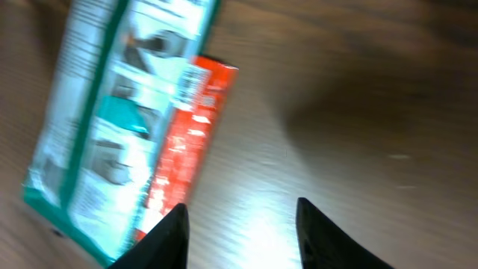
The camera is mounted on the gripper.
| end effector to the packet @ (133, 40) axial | 120 millimetres |
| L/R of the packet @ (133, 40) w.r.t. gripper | Left |
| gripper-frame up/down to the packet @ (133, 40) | 59 millimetres up |
